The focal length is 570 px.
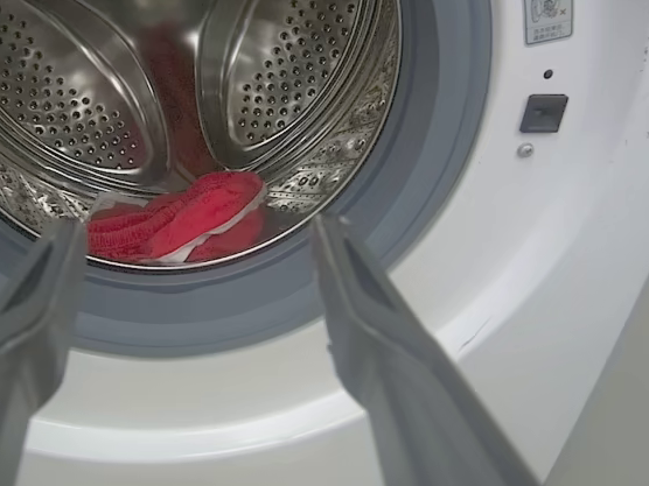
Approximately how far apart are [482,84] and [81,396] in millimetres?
325

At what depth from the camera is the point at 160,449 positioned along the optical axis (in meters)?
0.41

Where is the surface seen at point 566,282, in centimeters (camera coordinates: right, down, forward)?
(14.9, 2.4, 40.0)

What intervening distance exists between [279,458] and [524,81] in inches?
11.92

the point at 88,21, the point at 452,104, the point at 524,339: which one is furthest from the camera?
the point at 88,21

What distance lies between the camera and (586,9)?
0.32 m

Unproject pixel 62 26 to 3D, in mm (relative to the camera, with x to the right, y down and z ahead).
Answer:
(-289, -242, 588)

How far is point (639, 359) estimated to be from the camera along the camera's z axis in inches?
36.02

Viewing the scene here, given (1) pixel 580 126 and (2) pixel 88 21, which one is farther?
(2) pixel 88 21

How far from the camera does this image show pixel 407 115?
362mm

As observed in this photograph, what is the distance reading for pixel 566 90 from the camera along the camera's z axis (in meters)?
0.34

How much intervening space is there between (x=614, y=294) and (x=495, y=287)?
0.08 m

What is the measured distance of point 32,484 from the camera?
1.298 ft

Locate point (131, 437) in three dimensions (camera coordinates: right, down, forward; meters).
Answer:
(-0.139, 0.142, 0.410)

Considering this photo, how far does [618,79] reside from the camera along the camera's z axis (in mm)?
335

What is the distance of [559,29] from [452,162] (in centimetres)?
8.8

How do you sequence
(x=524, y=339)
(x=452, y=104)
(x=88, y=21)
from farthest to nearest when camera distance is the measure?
(x=88, y=21)
(x=524, y=339)
(x=452, y=104)

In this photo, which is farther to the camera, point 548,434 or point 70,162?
point 70,162

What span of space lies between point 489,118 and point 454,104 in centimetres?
2.7

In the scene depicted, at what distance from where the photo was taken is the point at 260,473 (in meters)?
0.44

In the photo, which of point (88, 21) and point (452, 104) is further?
point (88, 21)

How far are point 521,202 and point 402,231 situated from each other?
7.5 centimetres

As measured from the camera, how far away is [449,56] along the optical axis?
1.029ft
